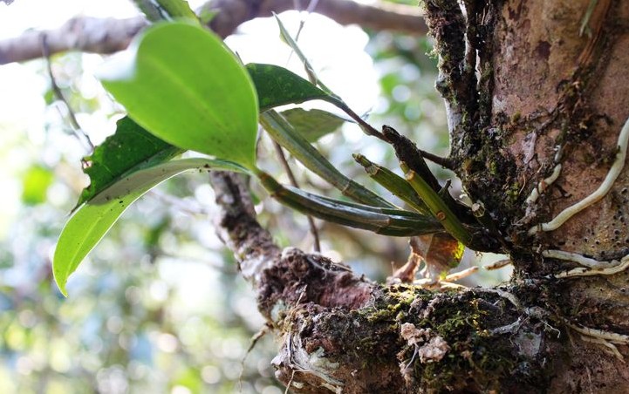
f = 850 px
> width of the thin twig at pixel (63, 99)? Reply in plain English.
From the image, the width of the thin twig at pixel (63, 99) is estimated at 0.3 cm.
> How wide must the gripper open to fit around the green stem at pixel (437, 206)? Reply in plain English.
From the image, the width of the green stem at pixel (437, 206) is estimated at 0.7 cm.
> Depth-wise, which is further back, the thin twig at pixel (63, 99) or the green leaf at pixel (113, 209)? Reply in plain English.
Of the thin twig at pixel (63, 99) and the green leaf at pixel (113, 209), the one with the larger depth is the thin twig.
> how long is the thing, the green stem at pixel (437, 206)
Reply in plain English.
Taking its longest dimension, the green stem at pixel (437, 206) measures about 4.5 cm.
